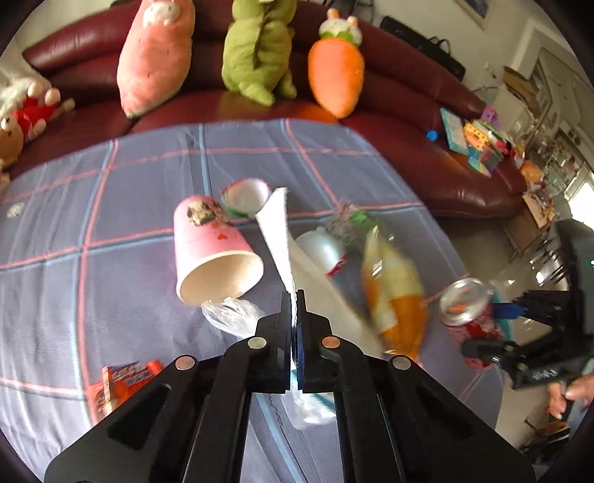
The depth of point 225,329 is 6.8 in.
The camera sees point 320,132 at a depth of 17.6 in.
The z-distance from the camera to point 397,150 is 26.5 in.
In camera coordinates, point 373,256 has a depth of 7.1 in.
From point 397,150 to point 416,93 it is 25.6 in.
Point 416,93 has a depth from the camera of 36.0 in.
